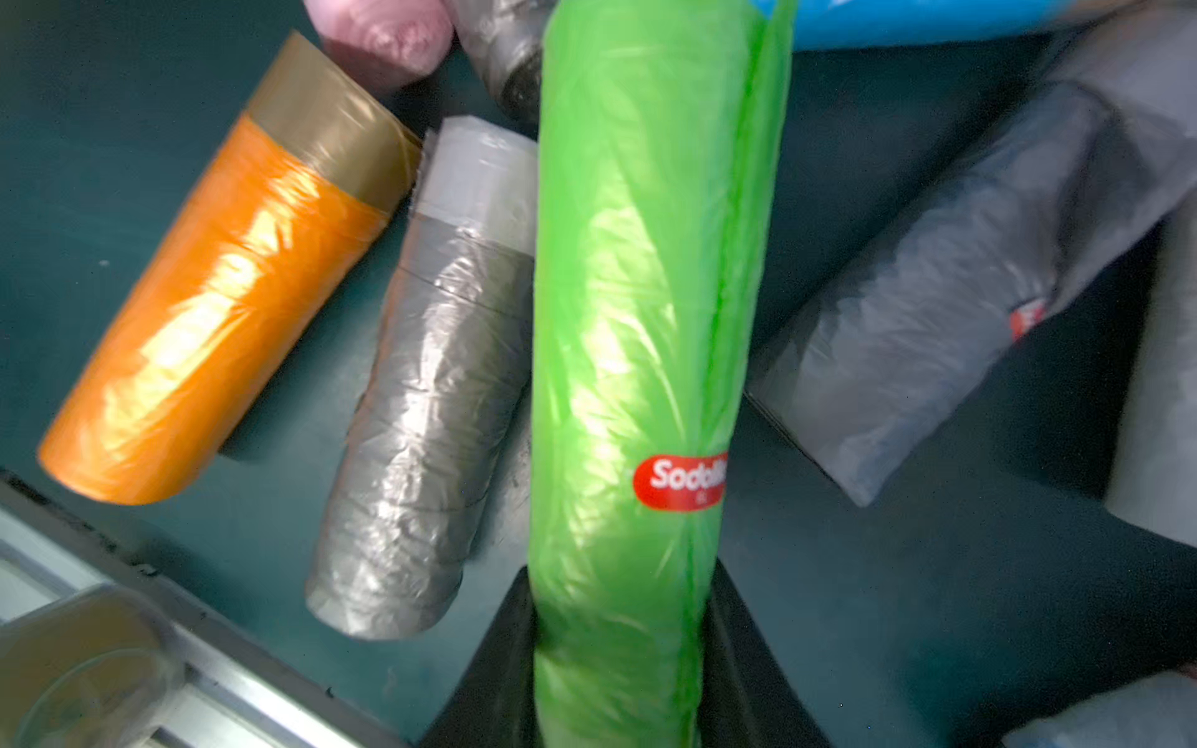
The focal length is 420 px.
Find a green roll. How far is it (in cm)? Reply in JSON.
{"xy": [667, 76], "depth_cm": 6.0}
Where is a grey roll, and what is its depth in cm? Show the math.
Pixel: (451, 372)
Opposite edges: (373, 639), (513, 132)
Apparent span = √((513 - 373)² + (639 - 132)²) = 526 px
Real span ≈ 14.1 cm
Depth = focal length · real span / apparent span = 420 · 14.1 / 526 = 11.3 cm
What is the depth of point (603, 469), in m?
0.065
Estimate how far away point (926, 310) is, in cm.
11.5
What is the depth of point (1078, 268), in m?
0.115
